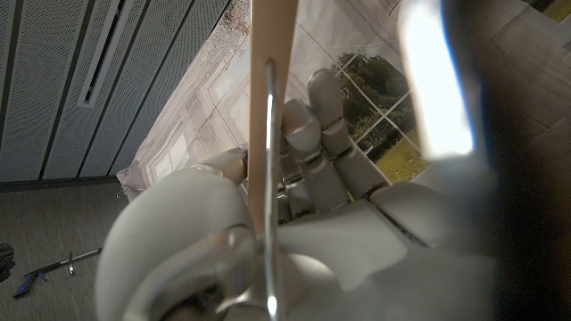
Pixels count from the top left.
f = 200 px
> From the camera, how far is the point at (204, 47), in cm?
About 66.9 centimeters
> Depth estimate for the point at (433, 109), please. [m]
About 0.386 meters
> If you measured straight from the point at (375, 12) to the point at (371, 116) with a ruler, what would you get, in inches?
About 8.0 inches
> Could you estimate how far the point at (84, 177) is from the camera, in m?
About 1.661 meters
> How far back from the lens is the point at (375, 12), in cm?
About 42.1 centimeters
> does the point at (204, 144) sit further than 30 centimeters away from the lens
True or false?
True
